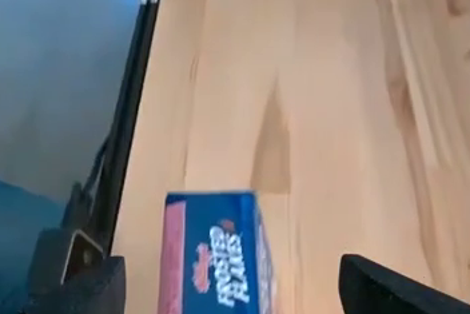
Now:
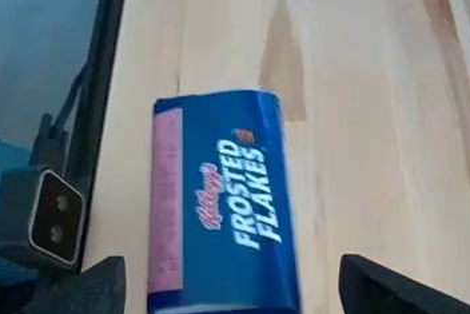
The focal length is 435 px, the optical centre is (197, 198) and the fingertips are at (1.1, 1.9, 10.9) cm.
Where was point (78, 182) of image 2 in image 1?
[99, 236]
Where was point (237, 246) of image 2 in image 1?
[219, 304]
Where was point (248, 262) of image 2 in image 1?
out of view
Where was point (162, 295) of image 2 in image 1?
out of view
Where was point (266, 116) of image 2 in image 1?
[245, 212]
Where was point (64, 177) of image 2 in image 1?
[90, 235]
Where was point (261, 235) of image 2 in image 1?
[235, 297]
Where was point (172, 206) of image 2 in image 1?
[176, 275]
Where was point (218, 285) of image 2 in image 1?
out of view
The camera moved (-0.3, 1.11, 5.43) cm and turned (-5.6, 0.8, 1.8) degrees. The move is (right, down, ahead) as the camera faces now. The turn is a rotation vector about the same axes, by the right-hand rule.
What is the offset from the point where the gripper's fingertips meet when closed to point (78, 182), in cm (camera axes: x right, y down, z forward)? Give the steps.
Match in image 1: (99, 236)
Lens distortion: small
With the camera's turn undone = (99, 236) rotated by (5.6, -0.8, -1.8) degrees = (94, 197)
Parallax in x = 94 - 78 = 16 px
Pixels from centre = 94 - 197 = -103 px
Depth = (focal length * move right - pixels from centre * move ahead) / parallax = (435 * (-0.3) - (-103) * 5.43) / 16 = (-130.5 - (-559.29)) / 16 = 428.79 / 16 = 26.8 cm
Right of the camera = (x - centre x) * depth / focal length = (78 - 197) * 26.8 / 435 = -7.3 cm
Down from the camera = (y - centre y) * depth / focal length = (182 - 198) * 26.8 / 435 = -1.0 cm
From the fingertips = (right, down, depth) - fingertips = (-7.3, -1.0, 26.8) - (1.1, 1.9, 10.9) = (-8.4, -2.9, 15.9) cm
If I closed now, would that point be between the fingertips? no
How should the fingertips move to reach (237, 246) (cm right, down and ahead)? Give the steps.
Match in image 1: (219, 304)
Lens distortion: small
With the camera's turn undone = (219, 304) rotated by (5.6, -0.8, -1.8) degrees = (215, 259)
Parallax in x = 215 - 237 = -22 px
Pixels from centre = 215 - 197 = 18 px
Depth = (focal length * move right - pixels from centre * move ahead) / parallax = (435 * (-0.3) - 18 * 5.43) / (-22) = (-130.5 - 97.74) / (-22) = -228.24 / (-22) = 10.4 cm
Right of the camera = (x - centre x) * depth / focal length = (237 - 197) * 10.4 / 435 = 1.0 cm
Down from the camera = (y - centre y) * depth / focal length = (246 - 198) * 10.4 / 435 = 1.1 cm
From the fingertips = (right, down, depth) - fingertips = (1.0, 1.1, 10.4) - (1.1, 1.9, 10.9) = (-0.1, -0.8, -0.5) cm
If I closed now, would that point be between the fingertips? yes
